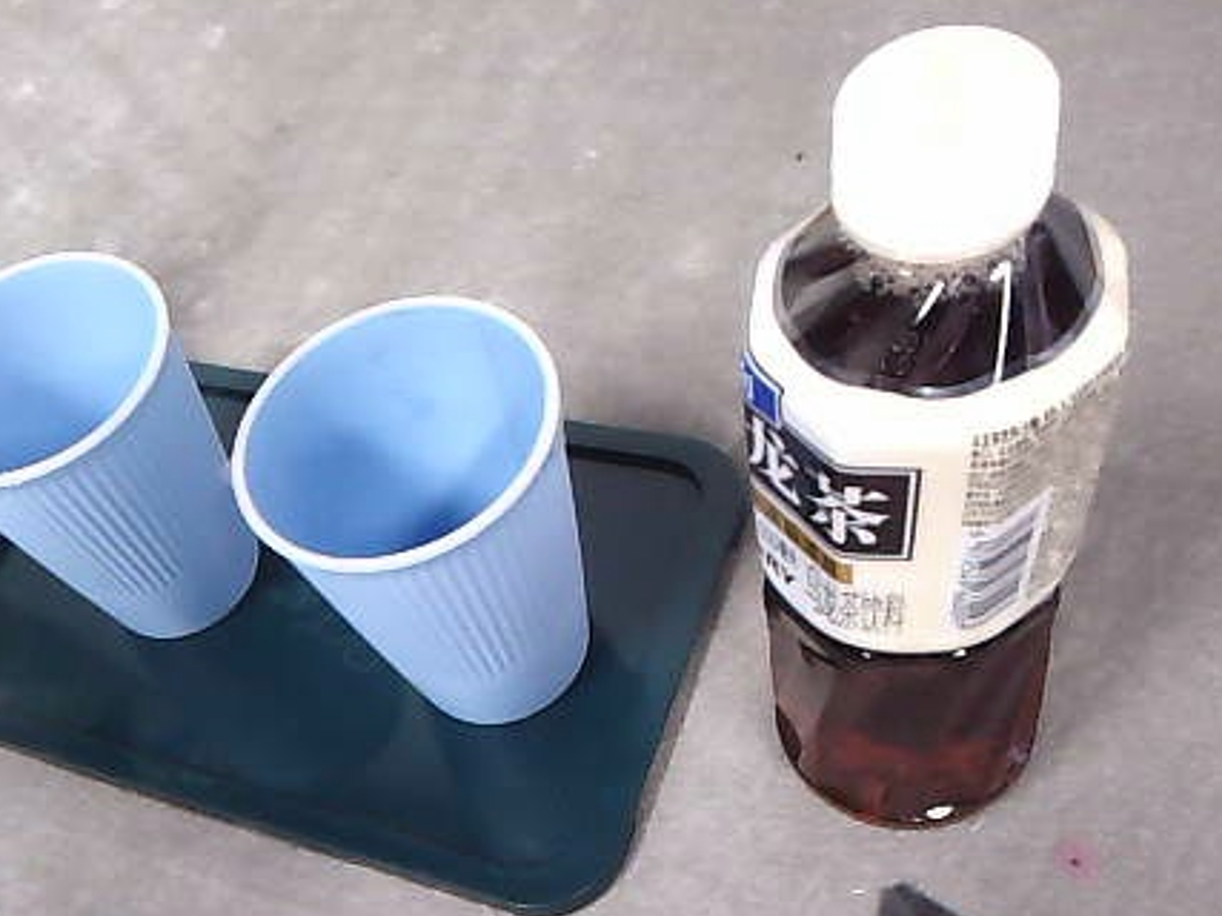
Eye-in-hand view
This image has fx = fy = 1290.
Q1. Measure the width of the dark tea bottle from the image.
[A] 37 mm
[B] 23 mm
[C] 60 mm
A1. [C]

Q2. Using depth, how far is the dark tea bottle at [942, 319] from the black tray at [261, 719]?
[A] 431 mm
[B] 259 mm
A2. [B]

